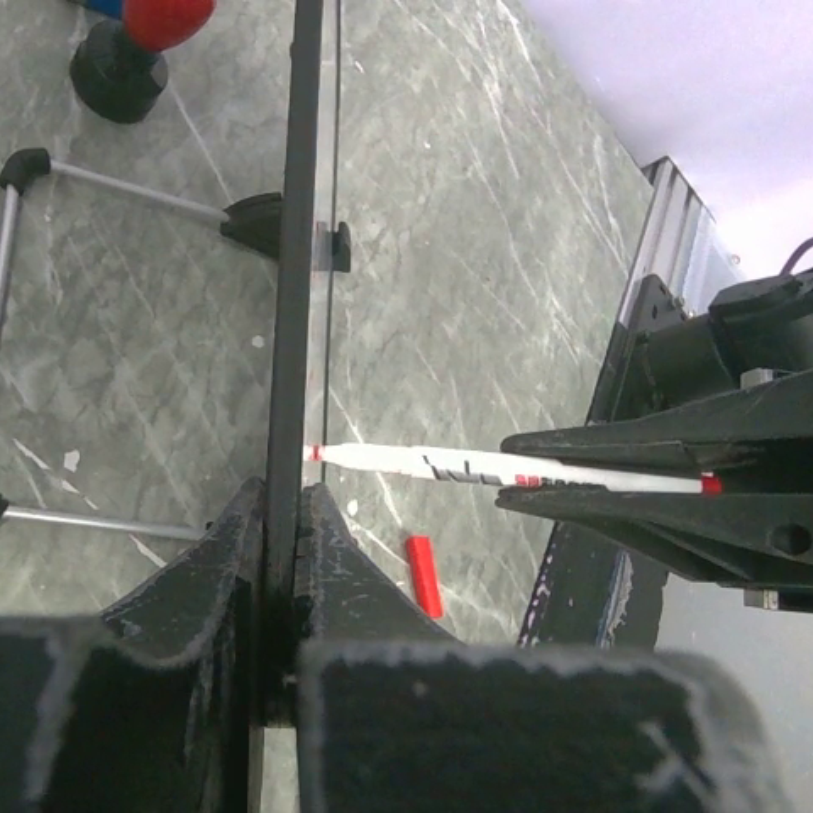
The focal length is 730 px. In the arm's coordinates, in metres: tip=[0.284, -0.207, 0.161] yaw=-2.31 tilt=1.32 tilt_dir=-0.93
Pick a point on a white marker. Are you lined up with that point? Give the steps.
White marker: pixel (419, 461)
Spot straight below the gripper: (52, 581)
Error right in the image ≈ 0.068 m
Error up in the image ≈ 0.028 m
Image right, in the arm's axes = (cos(yaw), sin(yaw)) = (cos(-2.31), sin(-2.31)) = (-0.674, -0.739)
Image up, in the arm's axes = (-sin(yaw), cos(yaw)) = (0.739, -0.674)
Move = error right × image right + error up × image up = 0.068 × (-0.674, -0.739) + 0.028 × (0.739, -0.674) = (-0.025, -0.069) m
Target = tip + move = (0.284, -0.207) + (-0.025, -0.069) = (0.259, -0.276) m
Distance to move = √((-0.025)² + (-0.069)²) = 0.073 m
Lined up (within 0.02 m)? 0.073 ≥ 0.02, so no
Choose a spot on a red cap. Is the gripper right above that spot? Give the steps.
Red cap: pixel (170, 33)
Spot straight below the gripper: (52, 581)
Error right in the image ≈ -0.001 m
Error up in the image ≈ 0.215 m
Image right, in the arm's axes = (cos(yaw), sin(yaw)) = (cos(-2.31), sin(-2.31)) = (-0.674, -0.739)
Image up, in the arm's axes = (-sin(yaw), cos(yaw)) = (0.739, -0.674)
Move = error right × image right + error up × image up = -0.001 × (-0.674, -0.739) + 0.215 × (0.739, -0.674) = (0.160, -0.144) m
Target = tip + move = (0.284, -0.207) + (0.160, -0.144) = (0.444, -0.351) m
Distance to move = √(0.160² + (-0.144)²) = 0.215 m
Lined up (within 0.02 m)? 0.215 ≥ 0.02, so no
